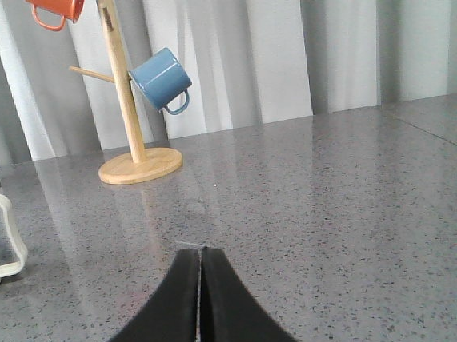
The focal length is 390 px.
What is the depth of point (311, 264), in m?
0.32
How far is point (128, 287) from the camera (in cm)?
32.7
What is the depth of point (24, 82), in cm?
72.8
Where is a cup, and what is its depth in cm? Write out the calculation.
Position in the image: (161, 77)
Edge pixels: (146, 97), (184, 72)
Span in pixels = √((184 − 146)² + (97 − 72)²) = 45 px
Actual span ≈ 6.6 cm
Distance = focal length × actual span / span in pixels = 390 × 6.6 / 45 = 57.2 cm
